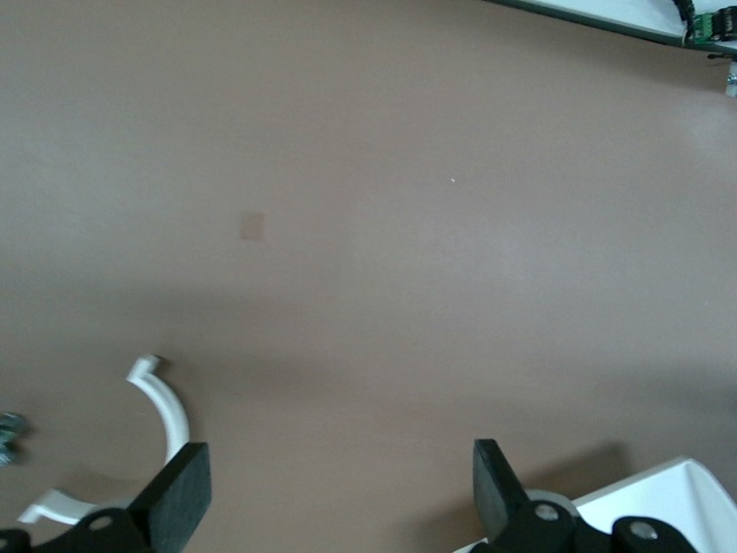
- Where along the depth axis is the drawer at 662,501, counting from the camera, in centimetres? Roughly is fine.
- 43cm.
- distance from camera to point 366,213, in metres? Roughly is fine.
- 0.47m.
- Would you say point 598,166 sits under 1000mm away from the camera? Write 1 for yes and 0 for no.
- 1
